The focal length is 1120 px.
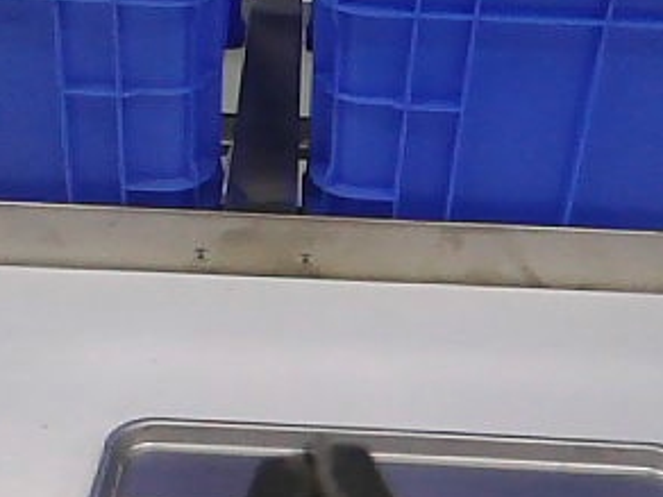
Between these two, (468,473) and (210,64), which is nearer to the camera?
(468,473)

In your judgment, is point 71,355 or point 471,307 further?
point 471,307

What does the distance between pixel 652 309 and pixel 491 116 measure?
0.437 feet

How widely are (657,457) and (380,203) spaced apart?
20.8 centimetres

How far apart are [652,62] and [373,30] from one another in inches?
5.45

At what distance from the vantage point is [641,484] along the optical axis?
451mm

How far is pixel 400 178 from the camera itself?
23.34 inches

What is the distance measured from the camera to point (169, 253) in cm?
60.2

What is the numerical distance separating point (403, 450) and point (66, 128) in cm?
24.8

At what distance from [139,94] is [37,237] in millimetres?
100

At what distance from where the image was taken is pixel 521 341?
55.6cm

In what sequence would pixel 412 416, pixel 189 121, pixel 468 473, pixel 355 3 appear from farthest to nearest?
pixel 189 121 > pixel 355 3 > pixel 412 416 > pixel 468 473

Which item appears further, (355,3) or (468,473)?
(355,3)

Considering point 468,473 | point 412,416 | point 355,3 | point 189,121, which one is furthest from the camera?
point 189,121

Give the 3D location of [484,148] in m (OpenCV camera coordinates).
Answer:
(0.080, -0.052, 0.584)

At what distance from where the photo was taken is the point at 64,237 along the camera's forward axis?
0.597m

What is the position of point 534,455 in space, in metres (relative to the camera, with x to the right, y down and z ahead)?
(0.083, 0.084, 0.460)

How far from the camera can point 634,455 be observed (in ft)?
1.512

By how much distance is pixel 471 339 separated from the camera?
0.556m

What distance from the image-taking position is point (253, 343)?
54.0 cm

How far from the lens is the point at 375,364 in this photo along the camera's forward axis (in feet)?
1.736

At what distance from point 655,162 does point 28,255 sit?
0.336 meters

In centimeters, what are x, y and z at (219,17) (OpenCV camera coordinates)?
(-5.8, -12.0, 57.5)
